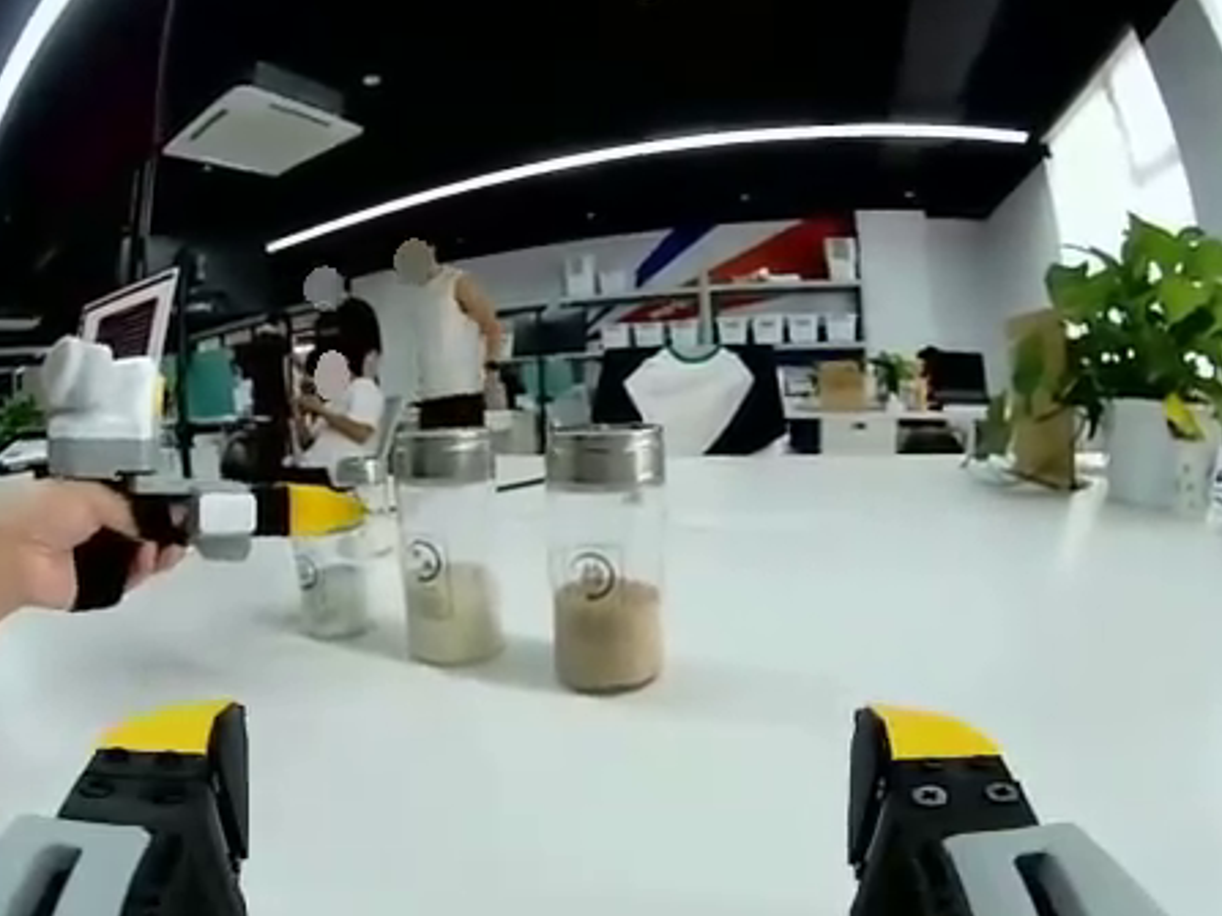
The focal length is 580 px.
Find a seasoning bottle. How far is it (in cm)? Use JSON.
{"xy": [605, 468], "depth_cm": 24.4}
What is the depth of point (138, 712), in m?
0.21
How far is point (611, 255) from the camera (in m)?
5.03
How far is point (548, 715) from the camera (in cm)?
24.0
